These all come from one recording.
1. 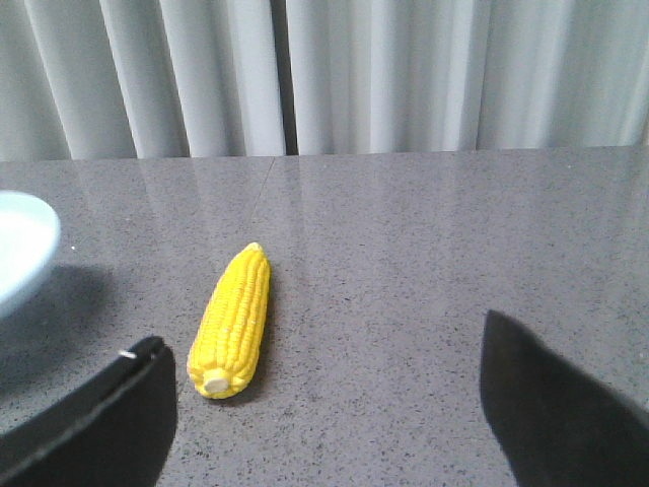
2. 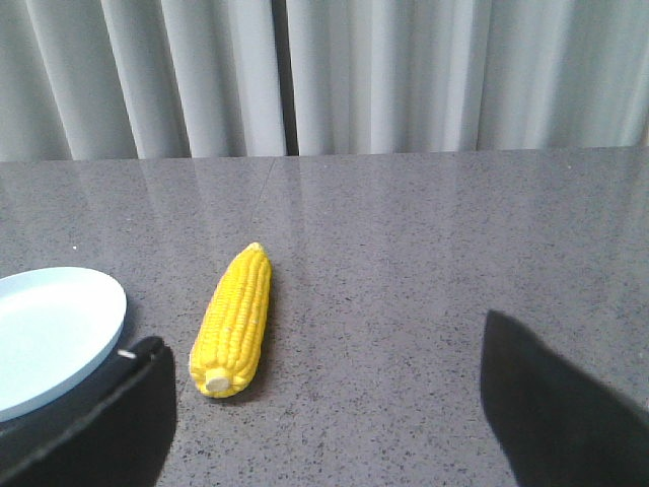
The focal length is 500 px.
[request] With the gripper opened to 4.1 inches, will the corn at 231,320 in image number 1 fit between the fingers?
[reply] Yes.
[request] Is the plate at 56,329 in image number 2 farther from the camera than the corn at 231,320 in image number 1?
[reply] Yes.
